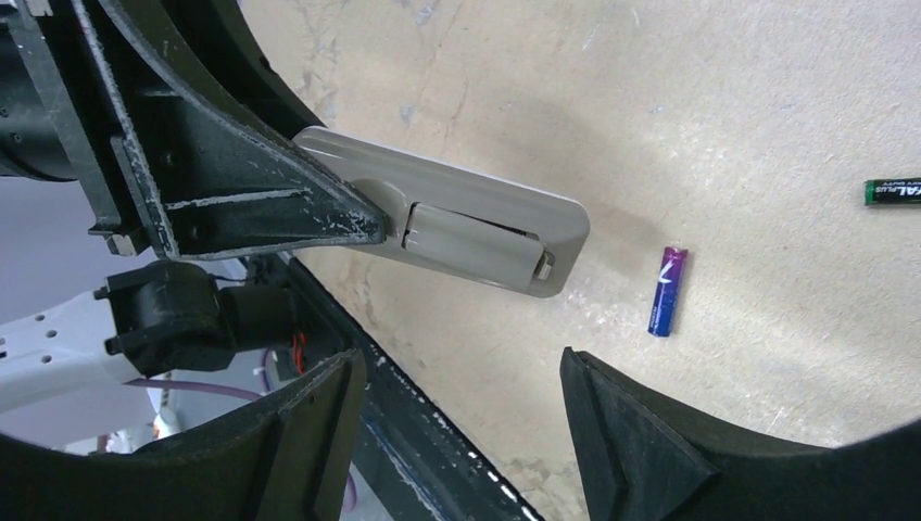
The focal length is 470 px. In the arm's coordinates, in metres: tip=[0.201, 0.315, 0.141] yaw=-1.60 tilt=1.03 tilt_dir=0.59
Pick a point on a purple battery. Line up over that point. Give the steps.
Purple battery: at (676, 255)
Going straight down, the gripper lands at: (638, 311)
Offset right in the image ≈ 0.021 m
Offset up in the image ≈ 0.029 m
Image right, in the arm's axes = (cos(yaw), sin(yaw)) = (cos(-1.60), sin(-1.60)) = (-0.029, -1.000)
Image up, in the arm's axes = (-sin(yaw), cos(yaw)) = (1.000, -0.029)
Move = offset right × image right + offset up × image up = 0.021 × (-0.029, -1.000) + 0.029 × (1.000, -0.029) = (0.028, -0.022) m
New position = tip + move = (0.201, 0.315) + (0.028, -0.022) = (0.229, 0.293) m
Length of the move = √(0.028² + (-0.022)²) = 0.036 m
Lined up before moving (within 0.02 m)? 0.036 ≥ 0.02, so no
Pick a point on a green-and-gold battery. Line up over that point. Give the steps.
Green-and-gold battery: at (884, 190)
Going straight down, the gripper lands at: (638, 311)
Offset right in the image ≈ 0.093 m
Offset up in the image ≈ 0.054 m
Image right, in the arm's axes = (cos(yaw), sin(yaw)) = (cos(-1.60), sin(-1.60)) = (-0.029, -1.000)
Image up, in the arm's axes = (-sin(yaw), cos(yaw)) = (1.000, -0.029)
Move = offset right × image right + offset up × image up = 0.093 × (-0.029, -1.000) + 0.054 × (1.000, -0.029) = (0.051, -0.095) m
New position = tip + move = (0.201, 0.315) + (0.051, -0.095) = (0.252, 0.220) m
Length of the move = √(0.051² + (-0.095)²) = 0.108 m
Lined up before moving (within 0.02 m)? 0.108 ≥ 0.02, so no
